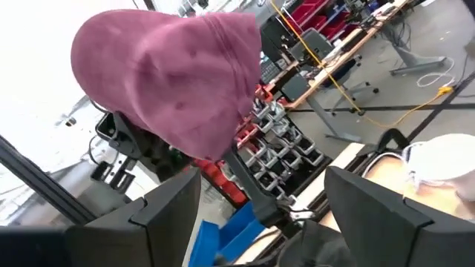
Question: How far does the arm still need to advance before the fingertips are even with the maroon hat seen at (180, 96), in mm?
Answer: 150

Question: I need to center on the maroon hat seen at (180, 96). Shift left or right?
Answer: left

